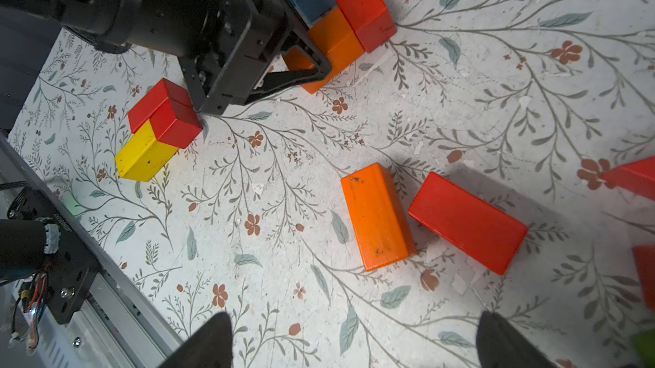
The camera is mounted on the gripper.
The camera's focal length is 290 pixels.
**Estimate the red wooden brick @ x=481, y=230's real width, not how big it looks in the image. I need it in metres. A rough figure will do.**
0.03 m

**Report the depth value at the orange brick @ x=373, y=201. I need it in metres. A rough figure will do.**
0.19 m

